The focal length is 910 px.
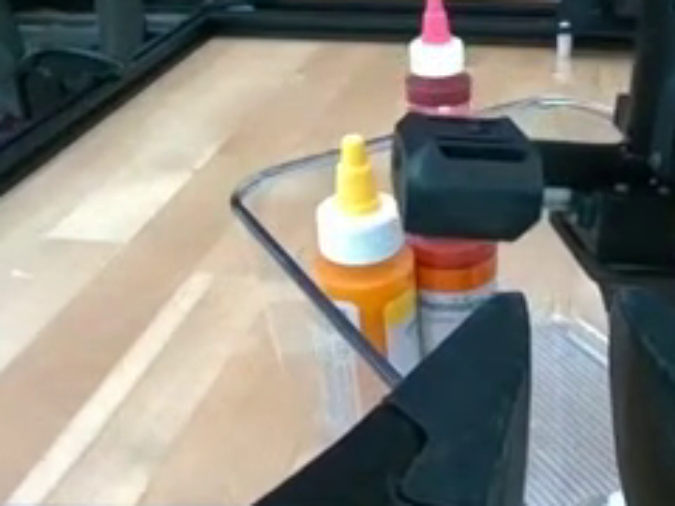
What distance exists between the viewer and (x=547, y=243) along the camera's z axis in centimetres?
46.1

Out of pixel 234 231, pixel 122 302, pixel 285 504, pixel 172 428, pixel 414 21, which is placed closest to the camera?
pixel 285 504

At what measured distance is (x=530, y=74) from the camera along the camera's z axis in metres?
0.67

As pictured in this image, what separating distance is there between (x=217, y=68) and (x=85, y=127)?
13.5 cm

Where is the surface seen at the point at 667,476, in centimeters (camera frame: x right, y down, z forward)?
(2.9, 2.0, 7.8)

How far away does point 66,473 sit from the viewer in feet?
1.16

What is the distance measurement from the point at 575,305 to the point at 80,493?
8.51 inches

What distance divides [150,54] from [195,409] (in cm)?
42.4

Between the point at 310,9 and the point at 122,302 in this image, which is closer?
the point at 122,302

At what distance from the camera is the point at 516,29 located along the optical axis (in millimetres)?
750

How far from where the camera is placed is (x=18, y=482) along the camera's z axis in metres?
0.35

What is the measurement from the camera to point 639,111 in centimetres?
22.8

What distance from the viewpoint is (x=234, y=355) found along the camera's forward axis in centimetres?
40.5

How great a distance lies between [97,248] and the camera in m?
0.50

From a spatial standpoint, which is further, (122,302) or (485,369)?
(122,302)

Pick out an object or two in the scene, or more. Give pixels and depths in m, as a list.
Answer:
- yellow-capped bottle (358, 234): 0.303 m

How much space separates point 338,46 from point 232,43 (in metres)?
0.09

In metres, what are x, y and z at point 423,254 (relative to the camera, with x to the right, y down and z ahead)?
(0.031, 0.000, 0.318)
